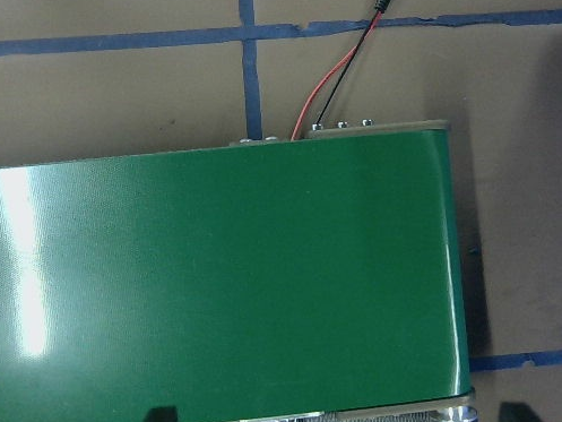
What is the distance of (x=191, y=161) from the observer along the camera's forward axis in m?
0.288

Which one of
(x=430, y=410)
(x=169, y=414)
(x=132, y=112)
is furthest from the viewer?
(x=132, y=112)

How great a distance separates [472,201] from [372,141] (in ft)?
0.372

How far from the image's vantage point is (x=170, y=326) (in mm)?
289

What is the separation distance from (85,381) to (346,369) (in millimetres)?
143

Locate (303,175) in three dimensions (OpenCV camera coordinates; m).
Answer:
(0.013, -0.019, 0.290)

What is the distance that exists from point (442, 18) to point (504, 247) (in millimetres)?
164

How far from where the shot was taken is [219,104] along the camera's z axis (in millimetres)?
361

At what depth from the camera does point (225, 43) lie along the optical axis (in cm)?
36.2

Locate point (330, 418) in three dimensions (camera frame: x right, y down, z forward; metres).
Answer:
(0.028, 0.115, 0.289)

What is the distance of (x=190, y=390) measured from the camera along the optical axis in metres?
0.288

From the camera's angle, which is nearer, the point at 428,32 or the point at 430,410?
the point at 430,410

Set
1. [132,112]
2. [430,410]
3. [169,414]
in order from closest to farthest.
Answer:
[169,414]
[430,410]
[132,112]

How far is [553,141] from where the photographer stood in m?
0.363

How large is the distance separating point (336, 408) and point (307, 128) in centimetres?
18.2

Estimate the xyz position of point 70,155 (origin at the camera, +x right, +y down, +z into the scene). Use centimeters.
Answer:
(-14.1, -3.7, 35.9)

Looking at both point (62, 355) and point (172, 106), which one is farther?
point (172, 106)

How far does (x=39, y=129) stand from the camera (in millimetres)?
359

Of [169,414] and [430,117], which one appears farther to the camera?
[430,117]

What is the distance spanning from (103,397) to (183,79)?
0.679 ft

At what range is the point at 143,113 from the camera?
1.183ft

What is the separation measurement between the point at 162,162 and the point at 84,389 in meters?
0.131

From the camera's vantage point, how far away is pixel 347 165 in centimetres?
29.1
